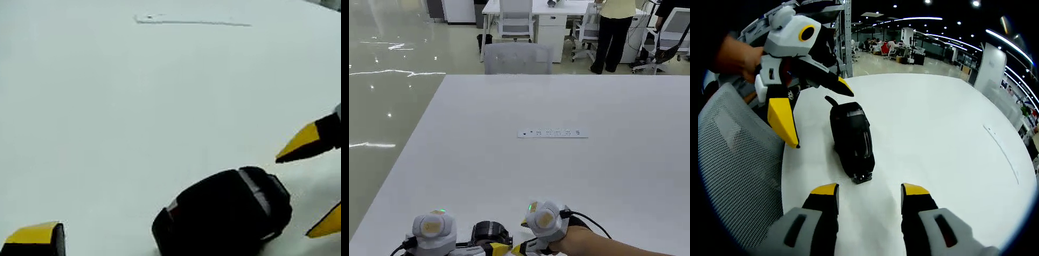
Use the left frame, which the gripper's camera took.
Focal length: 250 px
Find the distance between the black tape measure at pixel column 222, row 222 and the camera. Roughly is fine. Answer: Around 5 inches.
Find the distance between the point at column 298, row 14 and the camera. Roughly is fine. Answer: Around 30 inches.
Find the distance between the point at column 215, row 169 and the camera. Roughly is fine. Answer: Around 9 inches.
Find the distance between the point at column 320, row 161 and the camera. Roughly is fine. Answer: Around 10 inches.
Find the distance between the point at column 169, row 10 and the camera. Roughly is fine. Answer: Around 22 inches.
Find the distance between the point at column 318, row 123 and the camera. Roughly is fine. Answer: Around 8 inches.
